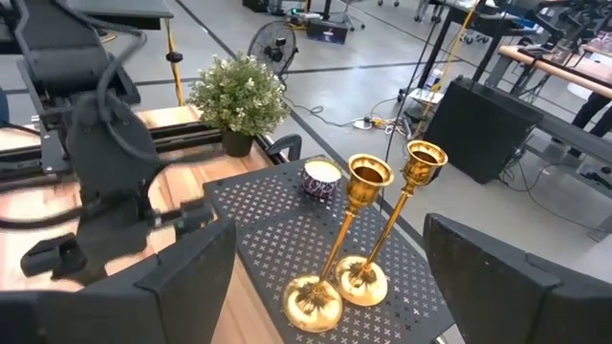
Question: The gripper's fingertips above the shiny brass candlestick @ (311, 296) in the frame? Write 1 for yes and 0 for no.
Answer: 1.

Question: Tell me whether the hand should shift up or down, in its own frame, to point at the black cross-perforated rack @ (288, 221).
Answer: Down.

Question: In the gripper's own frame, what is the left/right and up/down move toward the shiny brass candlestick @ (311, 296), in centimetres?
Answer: 0.2cm to the left, then 18.2cm down.

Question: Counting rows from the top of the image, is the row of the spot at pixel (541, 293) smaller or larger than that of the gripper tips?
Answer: Larger.

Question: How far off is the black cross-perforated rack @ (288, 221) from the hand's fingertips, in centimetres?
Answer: 32.1cm.

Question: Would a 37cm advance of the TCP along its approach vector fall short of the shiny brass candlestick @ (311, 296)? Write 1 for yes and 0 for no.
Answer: 0

